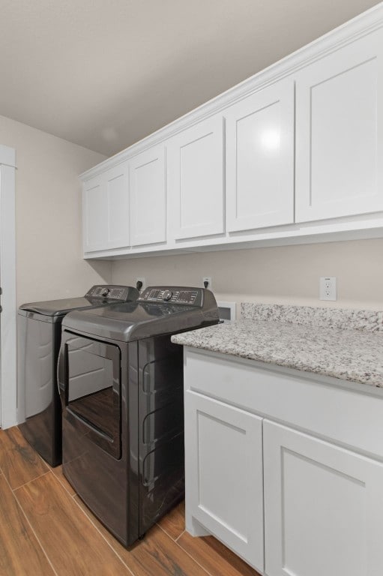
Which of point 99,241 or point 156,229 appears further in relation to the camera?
point 99,241

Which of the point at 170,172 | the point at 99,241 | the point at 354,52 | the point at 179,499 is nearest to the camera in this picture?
the point at 354,52

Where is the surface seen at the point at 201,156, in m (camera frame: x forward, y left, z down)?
(1.58, -0.06, -0.75)

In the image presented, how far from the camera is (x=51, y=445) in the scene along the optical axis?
1719 mm

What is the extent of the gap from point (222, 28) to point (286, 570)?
2.26 metres

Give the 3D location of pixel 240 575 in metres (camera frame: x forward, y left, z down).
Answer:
(1.09, -0.19, 1.13)

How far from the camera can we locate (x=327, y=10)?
1255 mm

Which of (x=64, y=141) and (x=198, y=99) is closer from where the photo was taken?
(x=198, y=99)

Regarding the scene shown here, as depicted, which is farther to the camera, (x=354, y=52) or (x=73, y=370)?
(x=73, y=370)

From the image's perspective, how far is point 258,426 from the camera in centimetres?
99

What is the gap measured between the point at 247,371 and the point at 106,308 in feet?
3.03

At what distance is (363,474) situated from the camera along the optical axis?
0.77m

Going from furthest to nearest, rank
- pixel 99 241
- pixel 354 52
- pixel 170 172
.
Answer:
pixel 99 241 > pixel 170 172 > pixel 354 52

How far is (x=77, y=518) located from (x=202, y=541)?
2.00 feet

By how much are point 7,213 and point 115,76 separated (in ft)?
4.17

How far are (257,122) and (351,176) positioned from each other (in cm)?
54

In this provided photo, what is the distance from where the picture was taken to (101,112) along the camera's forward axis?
6.71 feet

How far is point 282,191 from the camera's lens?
128 centimetres

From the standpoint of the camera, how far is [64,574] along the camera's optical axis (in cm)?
108

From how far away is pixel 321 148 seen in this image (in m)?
1.17

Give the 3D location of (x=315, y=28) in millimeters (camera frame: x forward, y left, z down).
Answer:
(1351, -600, -1260)

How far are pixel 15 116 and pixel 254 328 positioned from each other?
2.36m

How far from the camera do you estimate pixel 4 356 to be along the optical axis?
2.14 m
